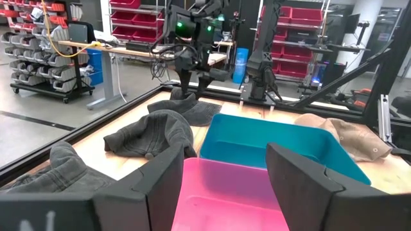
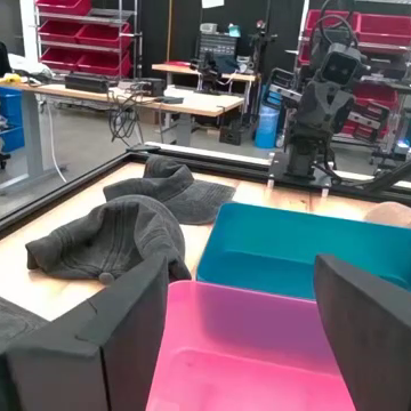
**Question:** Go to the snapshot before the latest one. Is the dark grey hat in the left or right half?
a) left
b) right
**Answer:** a) left

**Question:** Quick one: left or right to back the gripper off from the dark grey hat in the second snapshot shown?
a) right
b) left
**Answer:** a) right

